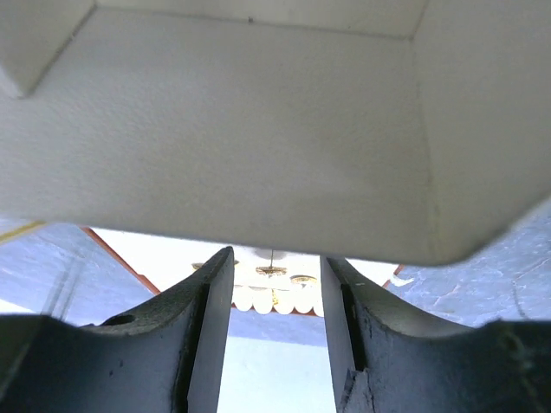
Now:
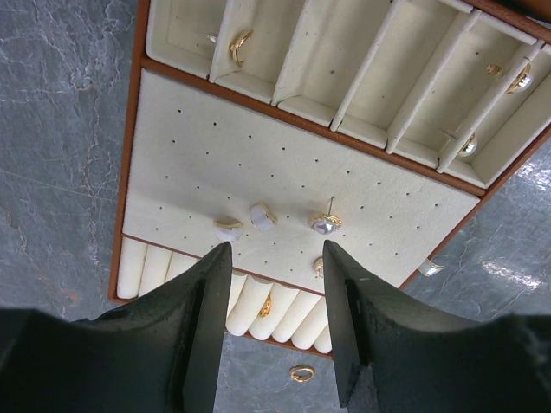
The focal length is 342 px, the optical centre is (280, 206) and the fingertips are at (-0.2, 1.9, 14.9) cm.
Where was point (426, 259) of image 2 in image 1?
[393, 274]
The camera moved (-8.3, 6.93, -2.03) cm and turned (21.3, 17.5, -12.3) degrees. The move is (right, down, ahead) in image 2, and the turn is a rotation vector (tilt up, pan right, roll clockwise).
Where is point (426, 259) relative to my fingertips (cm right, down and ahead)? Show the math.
Same point in image 1: (393, 274)
Lens distortion: small
With the camera's turn undone = (393, 274) rotated by (-21.3, -17.5, 12.3) degrees = (260, 432)
Shift in y = 432 - 259 = 173 px
Pixels from centre = 432 - 206 = 226 px
Depth = (focal length * move down - pixels from centre * move ahead) / shift = (342 * 6.93 - 226 * (-2.03)) / 173 = (2370.06 - (-458.78)) / 173 = 2828.84 / 173 = 16.4 cm
Right of the camera = (x - centre x) * depth / focal length = (426 - 280) * 16.4 / 342 = 7.0 cm
Down from the camera = (y - centre y) * depth / focal length = (259 - 206) * 16.4 / 342 = 2.5 cm
From the fingertips = (right, down, depth) - fingertips = (7.0, 2.5, 16.4) - (-0.2, 1.9, 14.9) = (7.2, 0.6, 1.5) cm
Would the fingertips close on that exact spot? no
